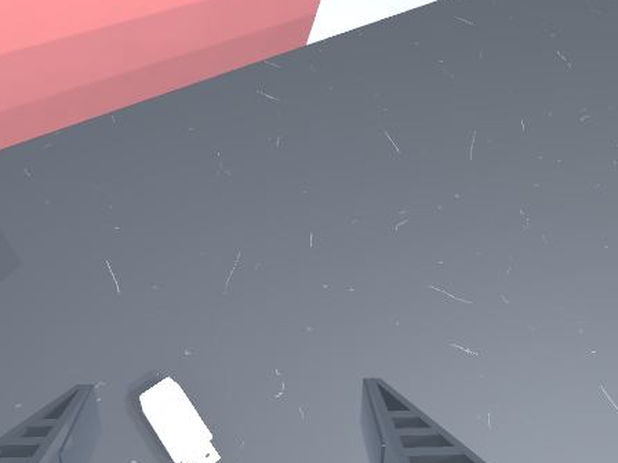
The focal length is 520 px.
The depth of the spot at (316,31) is 57 inches.
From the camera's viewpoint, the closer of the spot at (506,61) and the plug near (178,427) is the plug near (178,427).
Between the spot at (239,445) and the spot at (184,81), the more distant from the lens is the spot at (184,81).
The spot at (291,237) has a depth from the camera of 11 inches.
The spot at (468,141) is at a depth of 14 inches.
